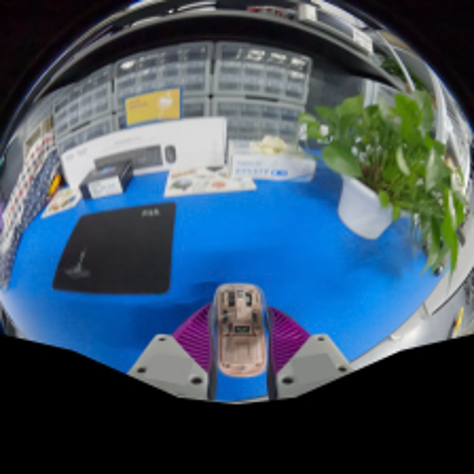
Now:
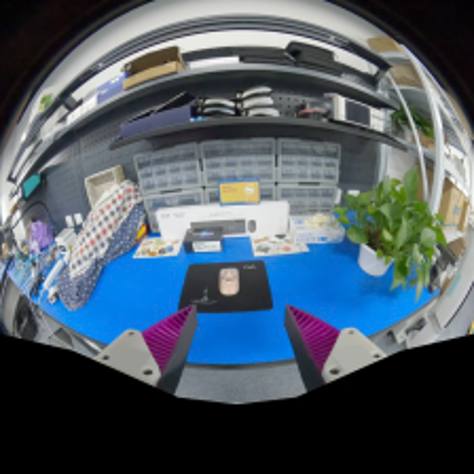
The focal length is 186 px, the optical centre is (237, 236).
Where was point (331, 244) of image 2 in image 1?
[293, 182]
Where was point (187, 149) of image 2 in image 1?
[101, 73]
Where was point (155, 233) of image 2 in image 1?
[67, 184]
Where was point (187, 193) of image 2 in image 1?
[95, 124]
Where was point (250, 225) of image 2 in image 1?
[168, 153]
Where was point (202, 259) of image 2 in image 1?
[97, 206]
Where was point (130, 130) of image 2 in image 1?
out of view
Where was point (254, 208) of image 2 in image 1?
[173, 127]
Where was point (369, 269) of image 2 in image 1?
[357, 226]
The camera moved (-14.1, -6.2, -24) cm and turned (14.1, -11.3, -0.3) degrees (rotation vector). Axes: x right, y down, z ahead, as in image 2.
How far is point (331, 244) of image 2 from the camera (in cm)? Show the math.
Match in image 1: (293, 182)
Lens distortion: too large to triangulate
Depth ≈ 68.3 cm
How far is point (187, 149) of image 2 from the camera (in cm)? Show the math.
Match in image 1: (101, 73)
Lens distortion: too large to triangulate
Depth ≈ 63.7 cm
